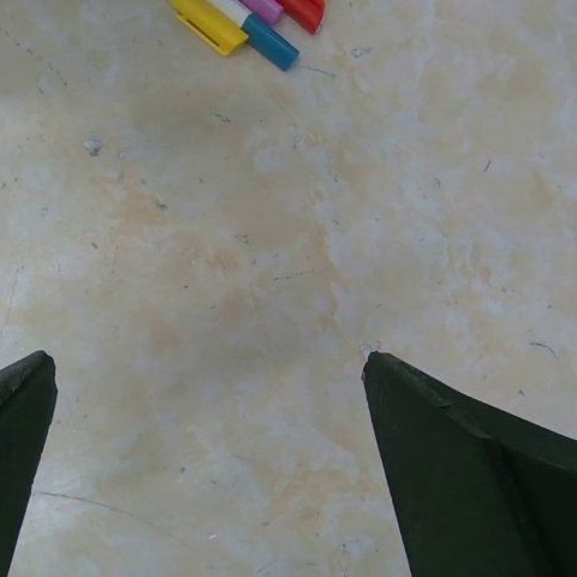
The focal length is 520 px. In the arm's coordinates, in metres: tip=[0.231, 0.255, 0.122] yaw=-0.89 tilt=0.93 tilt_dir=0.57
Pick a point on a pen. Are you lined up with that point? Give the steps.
Pen: pixel (267, 41)
Spot straight below the gripper: (185, 344)
Gap right in the image ≈ 0.038 m
Gap up in the image ≈ 0.149 m
Image right, in the arm's axes = (cos(yaw), sin(yaw)) = (cos(-0.89), sin(-0.89)) = (0.629, -0.777)
Image up, in the arm's axes = (-sin(yaw), cos(yaw)) = (0.777, 0.629)
Move = gap right × image right + gap up × image up = 0.038 × (0.629, -0.777) + 0.149 × (0.777, 0.629) = (0.140, 0.064) m
Goal = tip + move = (0.231, 0.255) + (0.140, 0.064) = (0.371, 0.319) m
Distance to move = √(0.140² + 0.064²) = 0.154 m
Lined up (within 0.02 m)? 0.154 ≥ 0.02, so no
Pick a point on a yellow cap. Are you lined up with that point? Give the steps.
Yellow cap: pixel (203, 27)
Spot straight below the gripper: (185, 344)
Gap right in the image ≈ 0.007 m
Gap up in the image ≈ 0.154 m
Image right, in the arm's axes = (cos(yaw), sin(yaw)) = (cos(-0.89), sin(-0.89)) = (0.629, -0.777)
Image up, in the arm's axes = (-sin(yaw), cos(yaw)) = (0.777, 0.629)
Move = gap right × image right + gap up × image up = 0.007 × (0.629, -0.777) + 0.154 × (0.777, 0.629) = (0.124, 0.091) m
Goal = tip + move = (0.231, 0.255) + (0.124, 0.091) = (0.355, 0.346) m
Distance to move = √(0.124² + 0.091²) = 0.154 m
Lined up (within 0.02 m)? 0.154 ≥ 0.02, so no
